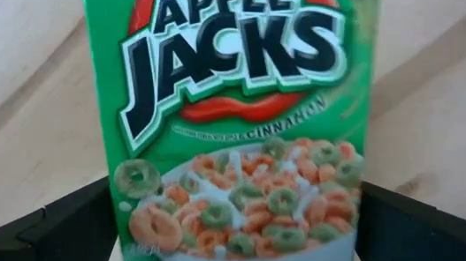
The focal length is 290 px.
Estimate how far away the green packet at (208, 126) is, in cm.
7.9
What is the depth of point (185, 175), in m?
0.08
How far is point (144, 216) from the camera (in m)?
0.09
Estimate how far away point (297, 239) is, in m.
0.09
